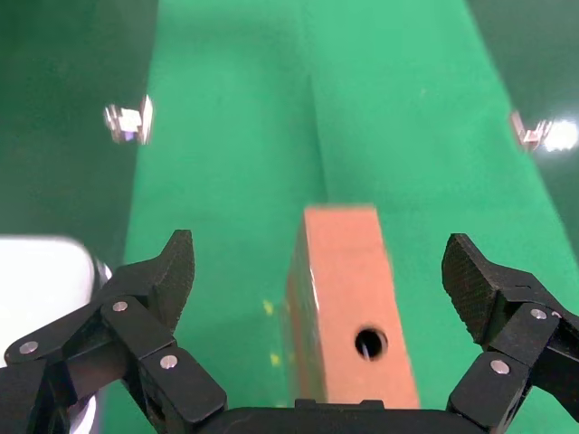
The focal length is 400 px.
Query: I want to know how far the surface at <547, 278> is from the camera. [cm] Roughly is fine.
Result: 50 cm.
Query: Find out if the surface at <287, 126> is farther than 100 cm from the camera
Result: No.
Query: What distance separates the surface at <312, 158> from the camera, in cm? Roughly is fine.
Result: 60 cm.
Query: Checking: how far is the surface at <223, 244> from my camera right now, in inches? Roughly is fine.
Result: 21 in.
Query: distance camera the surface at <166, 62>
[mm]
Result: 702 mm.
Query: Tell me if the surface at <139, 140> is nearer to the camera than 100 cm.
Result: Yes.
